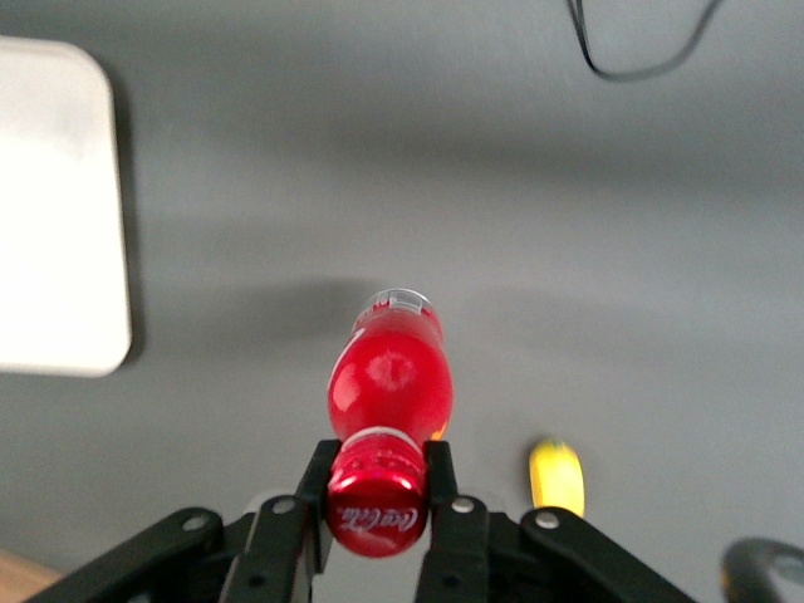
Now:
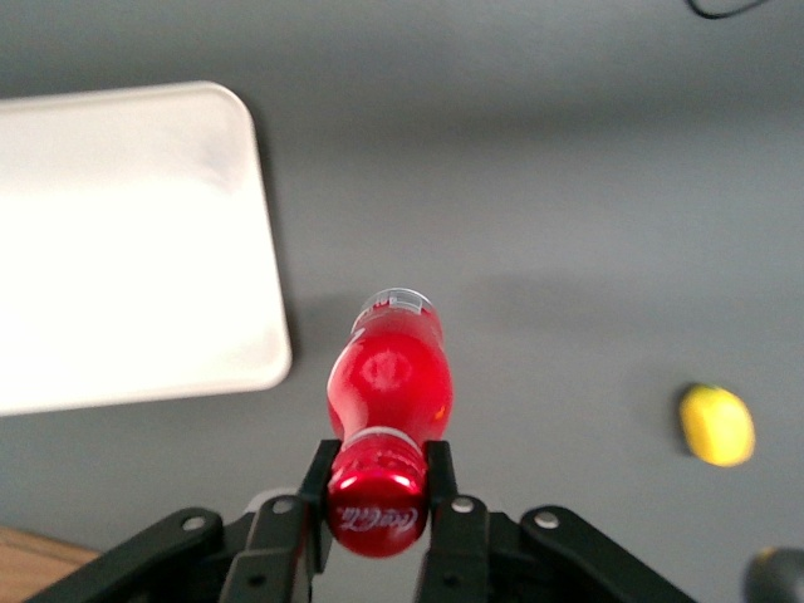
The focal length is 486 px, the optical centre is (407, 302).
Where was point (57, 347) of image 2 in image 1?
out of view
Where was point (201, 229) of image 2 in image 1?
[49, 197]
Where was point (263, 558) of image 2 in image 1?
on the gripper
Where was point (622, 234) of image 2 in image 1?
[489, 277]
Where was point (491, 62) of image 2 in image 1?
[374, 78]
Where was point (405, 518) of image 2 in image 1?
moved
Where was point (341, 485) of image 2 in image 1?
moved
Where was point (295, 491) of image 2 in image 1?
on the gripper
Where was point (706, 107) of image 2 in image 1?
[590, 165]
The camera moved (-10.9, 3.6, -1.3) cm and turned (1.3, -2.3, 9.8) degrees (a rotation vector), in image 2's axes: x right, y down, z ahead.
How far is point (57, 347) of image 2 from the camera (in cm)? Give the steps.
Same point in image 1: out of view, so can't triangulate
Estimated depth ≈ 44.2 cm
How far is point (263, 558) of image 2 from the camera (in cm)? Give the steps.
Same point in image 1: it moves with the camera, so can't triangulate
Estimated depth ≈ 8.4 cm
